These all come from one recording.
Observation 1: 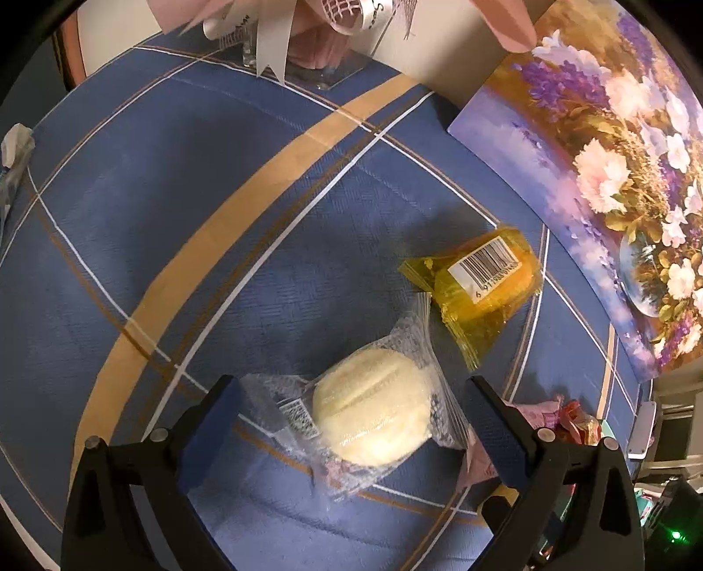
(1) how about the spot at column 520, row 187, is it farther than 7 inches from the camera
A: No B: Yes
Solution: B
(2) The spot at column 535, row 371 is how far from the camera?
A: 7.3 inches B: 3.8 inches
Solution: A
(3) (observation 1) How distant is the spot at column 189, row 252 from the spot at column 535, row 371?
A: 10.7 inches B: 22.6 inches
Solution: A
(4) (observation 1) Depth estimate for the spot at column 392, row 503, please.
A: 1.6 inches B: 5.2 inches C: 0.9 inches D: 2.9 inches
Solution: B
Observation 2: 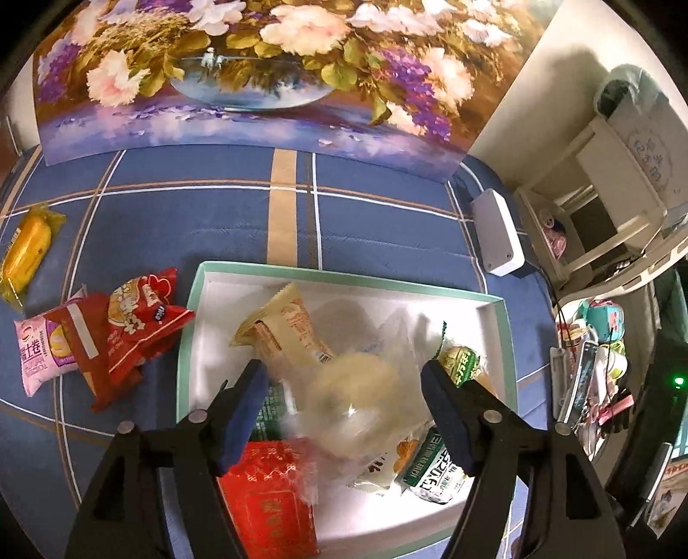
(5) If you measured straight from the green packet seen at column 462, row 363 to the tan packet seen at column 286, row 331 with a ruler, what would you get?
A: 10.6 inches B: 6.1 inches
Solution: B
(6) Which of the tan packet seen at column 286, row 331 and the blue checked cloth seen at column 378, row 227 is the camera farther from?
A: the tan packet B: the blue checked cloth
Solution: B
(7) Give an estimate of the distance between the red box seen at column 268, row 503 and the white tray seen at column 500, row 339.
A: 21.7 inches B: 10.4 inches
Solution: B
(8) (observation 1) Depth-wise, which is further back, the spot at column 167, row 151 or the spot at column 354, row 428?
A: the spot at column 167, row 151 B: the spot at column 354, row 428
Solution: A
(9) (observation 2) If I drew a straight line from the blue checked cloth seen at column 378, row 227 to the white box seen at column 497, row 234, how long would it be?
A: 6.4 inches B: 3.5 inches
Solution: A
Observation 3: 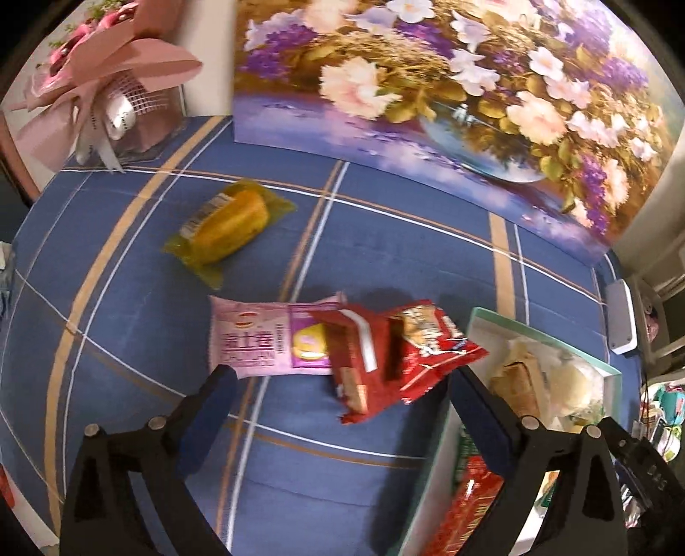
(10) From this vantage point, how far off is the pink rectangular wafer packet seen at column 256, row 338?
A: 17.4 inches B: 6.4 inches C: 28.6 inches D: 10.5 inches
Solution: B
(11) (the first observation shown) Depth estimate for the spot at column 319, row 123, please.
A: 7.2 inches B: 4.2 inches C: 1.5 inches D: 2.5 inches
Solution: A
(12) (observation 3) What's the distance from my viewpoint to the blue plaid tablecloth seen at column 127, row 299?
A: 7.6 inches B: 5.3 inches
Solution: A
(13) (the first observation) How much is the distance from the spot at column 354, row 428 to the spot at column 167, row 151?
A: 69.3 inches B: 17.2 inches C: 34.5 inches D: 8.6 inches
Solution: D
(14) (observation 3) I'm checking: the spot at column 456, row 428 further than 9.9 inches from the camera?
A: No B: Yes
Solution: A
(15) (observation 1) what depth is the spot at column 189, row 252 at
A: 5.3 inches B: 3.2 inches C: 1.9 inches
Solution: A
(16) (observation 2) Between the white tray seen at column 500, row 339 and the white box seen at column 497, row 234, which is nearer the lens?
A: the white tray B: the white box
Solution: A
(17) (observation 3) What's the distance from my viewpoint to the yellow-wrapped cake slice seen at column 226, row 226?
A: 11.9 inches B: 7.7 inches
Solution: B
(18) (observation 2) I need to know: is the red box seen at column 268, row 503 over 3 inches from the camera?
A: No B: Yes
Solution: B
